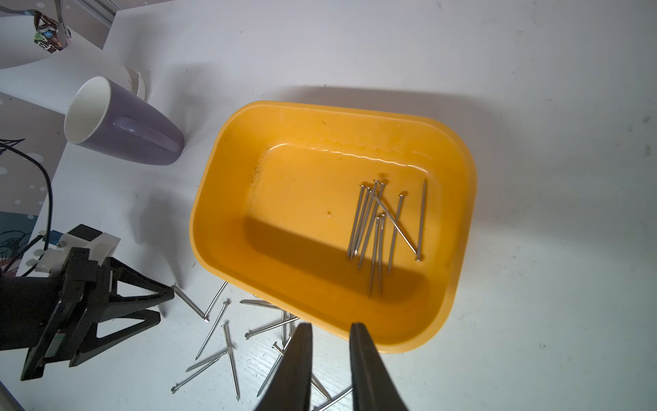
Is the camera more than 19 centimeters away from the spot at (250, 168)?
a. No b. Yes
b
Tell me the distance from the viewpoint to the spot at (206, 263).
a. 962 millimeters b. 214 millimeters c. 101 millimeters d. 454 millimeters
b
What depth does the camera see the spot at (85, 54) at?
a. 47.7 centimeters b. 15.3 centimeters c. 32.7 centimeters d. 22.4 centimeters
c
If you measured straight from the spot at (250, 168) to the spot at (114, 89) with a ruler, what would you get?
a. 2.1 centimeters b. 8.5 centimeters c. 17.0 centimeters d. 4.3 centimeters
c
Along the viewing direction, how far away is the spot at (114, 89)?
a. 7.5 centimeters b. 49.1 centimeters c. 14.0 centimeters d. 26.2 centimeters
d
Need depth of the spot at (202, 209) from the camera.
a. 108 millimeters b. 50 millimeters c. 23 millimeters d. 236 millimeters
d
